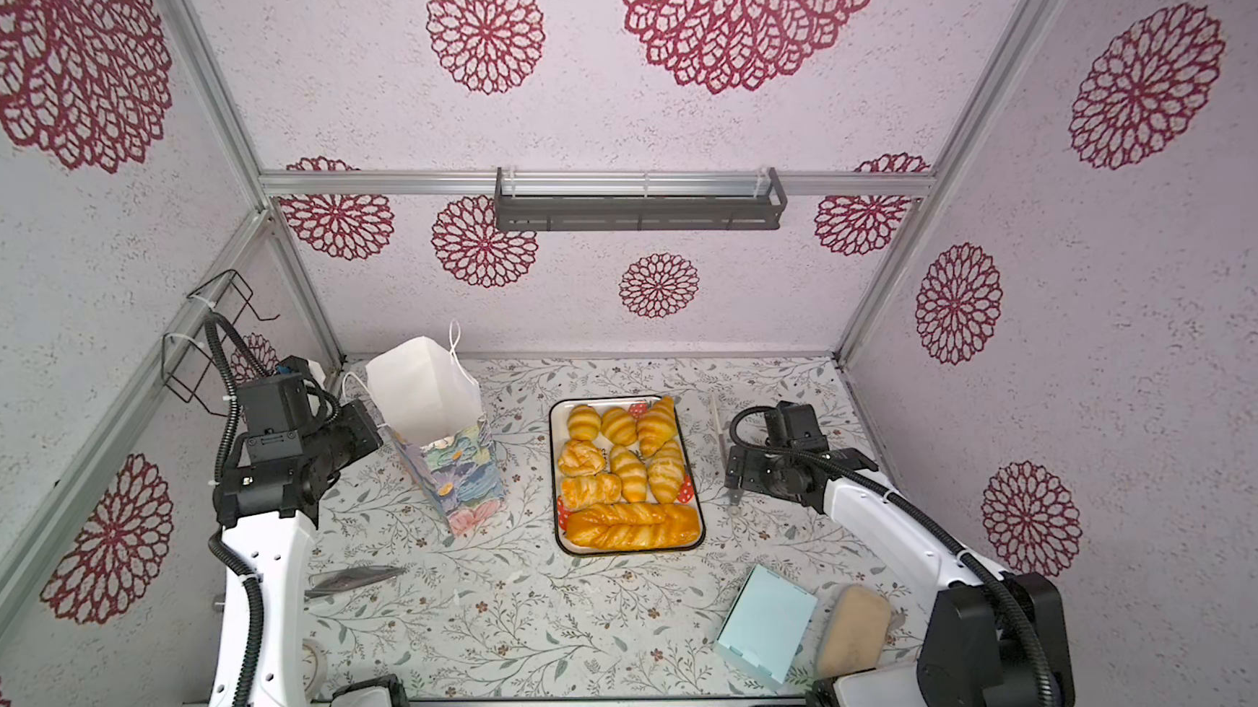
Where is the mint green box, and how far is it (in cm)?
(768, 614), 83.7 cm
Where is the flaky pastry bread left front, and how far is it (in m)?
(580, 490), 0.960 m
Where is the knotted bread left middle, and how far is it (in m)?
(576, 457), 1.013 m
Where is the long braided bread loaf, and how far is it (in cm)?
(602, 526), 92.6 cm
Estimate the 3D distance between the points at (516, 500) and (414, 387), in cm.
28.1
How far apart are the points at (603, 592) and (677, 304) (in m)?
0.641
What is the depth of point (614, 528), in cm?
91.9
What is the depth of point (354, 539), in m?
0.957
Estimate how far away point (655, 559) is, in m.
0.933
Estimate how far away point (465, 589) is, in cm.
90.1
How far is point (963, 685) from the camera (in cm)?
43.4
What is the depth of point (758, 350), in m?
1.280
